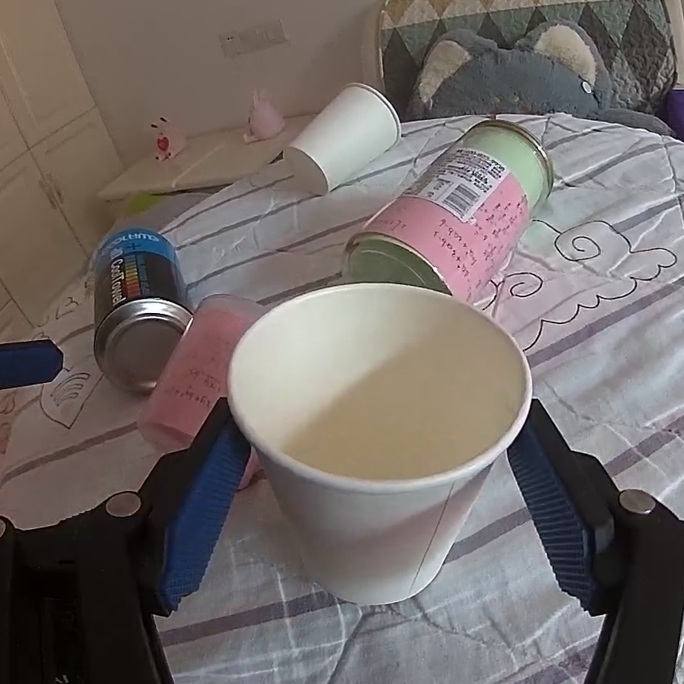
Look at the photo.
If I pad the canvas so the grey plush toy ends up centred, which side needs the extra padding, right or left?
right
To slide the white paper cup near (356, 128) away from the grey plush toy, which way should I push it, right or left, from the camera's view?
left
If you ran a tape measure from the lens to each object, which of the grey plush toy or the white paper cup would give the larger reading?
the grey plush toy
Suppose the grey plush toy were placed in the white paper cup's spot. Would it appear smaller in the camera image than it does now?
no
